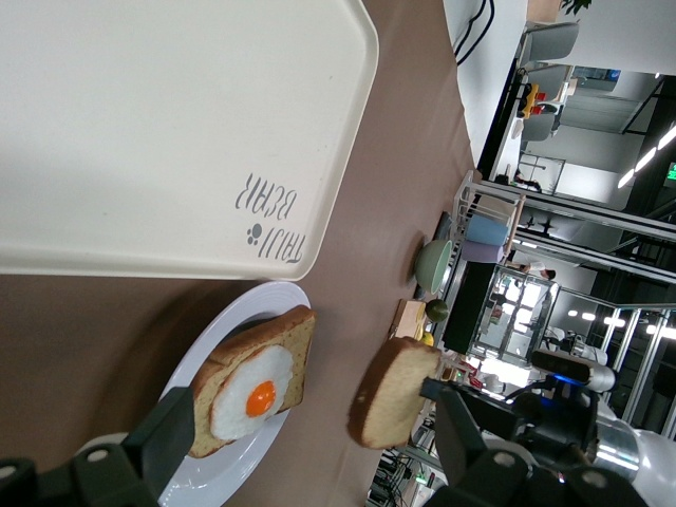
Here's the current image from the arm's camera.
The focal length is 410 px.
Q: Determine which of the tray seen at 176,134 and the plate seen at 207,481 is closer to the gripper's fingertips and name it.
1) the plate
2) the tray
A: 2)
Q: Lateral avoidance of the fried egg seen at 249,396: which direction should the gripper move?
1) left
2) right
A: 2)
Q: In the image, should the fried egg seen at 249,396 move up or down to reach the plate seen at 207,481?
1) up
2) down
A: 2)
